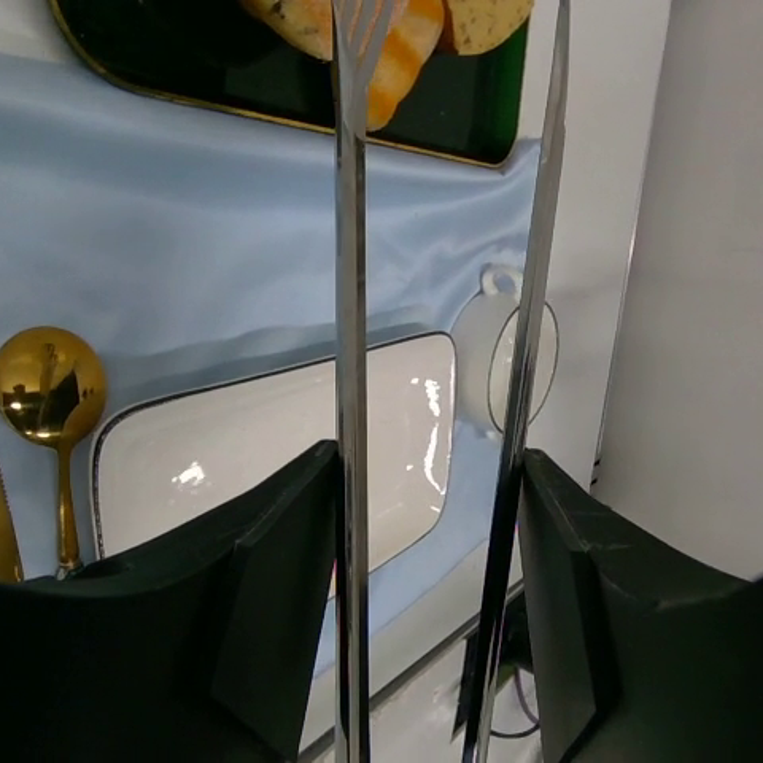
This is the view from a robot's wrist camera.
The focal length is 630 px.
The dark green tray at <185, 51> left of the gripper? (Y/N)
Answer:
Y
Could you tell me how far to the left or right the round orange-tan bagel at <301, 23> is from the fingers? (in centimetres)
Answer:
My estimate is 5.7 cm left.
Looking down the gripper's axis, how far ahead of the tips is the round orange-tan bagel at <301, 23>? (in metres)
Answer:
About 0.194 m.
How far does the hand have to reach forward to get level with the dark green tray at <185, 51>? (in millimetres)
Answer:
The dark green tray at <185, 51>: 192 mm.
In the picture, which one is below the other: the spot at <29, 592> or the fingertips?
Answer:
The spot at <29, 592> appears below the fingertips in the picture.
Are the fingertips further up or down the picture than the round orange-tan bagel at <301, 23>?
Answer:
The fingertips are further down in the picture.
